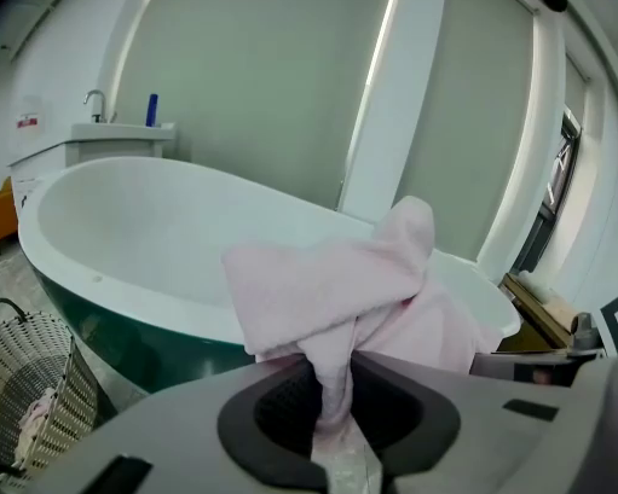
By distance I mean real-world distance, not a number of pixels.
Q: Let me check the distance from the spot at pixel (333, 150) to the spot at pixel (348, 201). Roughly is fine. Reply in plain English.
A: A straight line from the spot at pixel (333, 150) to the spot at pixel (348, 201) would be 11in long.
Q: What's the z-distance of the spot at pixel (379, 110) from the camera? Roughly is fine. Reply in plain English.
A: The depth of the spot at pixel (379, 110) is 24in.
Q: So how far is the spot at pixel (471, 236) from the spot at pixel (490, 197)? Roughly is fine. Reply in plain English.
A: Between the spot at pixel (471, 236) and the spot at pixel (490, 197), the distance is 11in.
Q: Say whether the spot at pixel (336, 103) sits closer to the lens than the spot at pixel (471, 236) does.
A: yes
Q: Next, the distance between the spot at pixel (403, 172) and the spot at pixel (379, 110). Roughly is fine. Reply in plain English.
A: The distance separating the spot at pixel (403, 172) and the spot at pixel (379, 110) is roughly 13in.
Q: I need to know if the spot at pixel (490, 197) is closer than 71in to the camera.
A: yes
